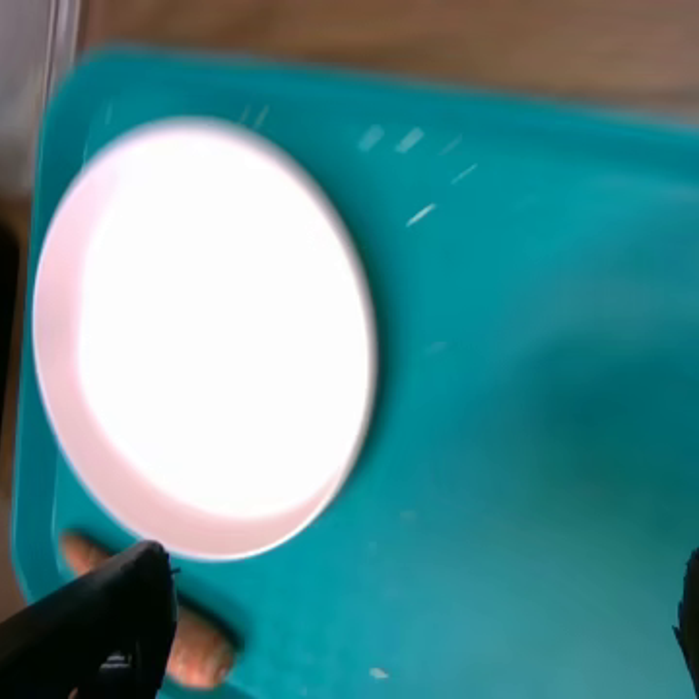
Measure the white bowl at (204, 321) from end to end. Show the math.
True size ≈ 19.0 cm
Edge pixels: (203, 121), (203, 556)
Apparent size = 556 - 121 = 435 px
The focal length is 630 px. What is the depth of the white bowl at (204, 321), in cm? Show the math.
Depth = focal length * true size / apparent size = 630 * 19.0 / 435 = 27.5 cm
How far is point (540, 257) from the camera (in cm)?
22.8
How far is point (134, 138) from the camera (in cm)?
27.3
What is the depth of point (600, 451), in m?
0.227
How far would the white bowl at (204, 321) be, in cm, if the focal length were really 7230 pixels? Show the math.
Depth = focal length * true size / apparent size = 7230 * 19.0 / 435 = 315.8 cm
